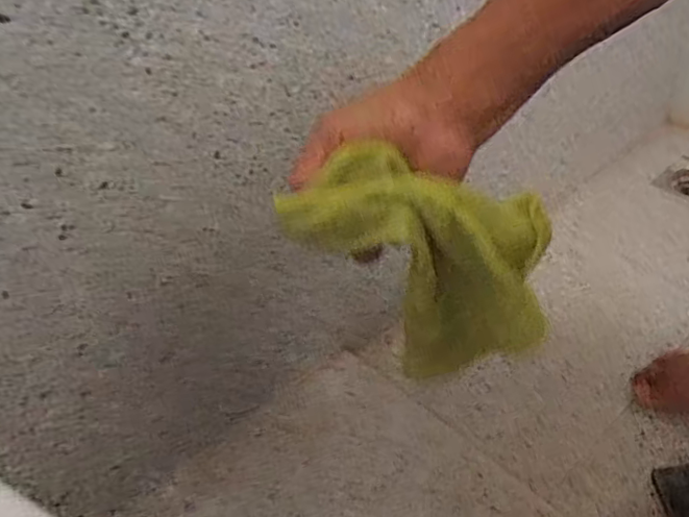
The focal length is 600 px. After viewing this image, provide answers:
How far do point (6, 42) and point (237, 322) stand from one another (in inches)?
11.19

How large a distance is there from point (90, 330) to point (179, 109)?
0.185 meters

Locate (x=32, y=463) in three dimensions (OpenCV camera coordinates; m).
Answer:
(-0.246, 0.171, 0.542)

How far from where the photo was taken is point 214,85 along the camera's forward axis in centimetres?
50.5

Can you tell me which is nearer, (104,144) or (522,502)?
(104,144)

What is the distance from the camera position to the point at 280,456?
63.4 cm

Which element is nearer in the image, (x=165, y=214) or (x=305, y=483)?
(x=165, y=214)

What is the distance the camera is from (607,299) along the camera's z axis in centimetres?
76.0

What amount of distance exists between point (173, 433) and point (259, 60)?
353 mm

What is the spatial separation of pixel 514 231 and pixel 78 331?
0.346 metres

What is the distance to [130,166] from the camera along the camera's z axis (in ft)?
1.613

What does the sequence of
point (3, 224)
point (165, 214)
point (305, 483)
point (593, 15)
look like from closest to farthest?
point (593, 15)
point (3, 224)
point (165, 214)
point (305, 483)

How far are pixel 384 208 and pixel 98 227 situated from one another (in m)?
0.239

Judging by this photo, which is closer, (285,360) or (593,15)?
(593,15)

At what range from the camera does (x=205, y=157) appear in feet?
1.720

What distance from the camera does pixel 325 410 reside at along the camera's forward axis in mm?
667

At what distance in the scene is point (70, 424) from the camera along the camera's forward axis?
0.548 metres

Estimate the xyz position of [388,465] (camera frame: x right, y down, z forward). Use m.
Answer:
(0.045, 0.213, 0.602)

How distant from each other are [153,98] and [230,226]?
12.4 centimetres

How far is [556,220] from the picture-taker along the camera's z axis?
0.897 meters

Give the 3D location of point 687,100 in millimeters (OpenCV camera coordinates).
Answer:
(601, -281, 991)

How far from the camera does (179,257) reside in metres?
0.546

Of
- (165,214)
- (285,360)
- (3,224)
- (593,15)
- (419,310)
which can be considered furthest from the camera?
(285,360)
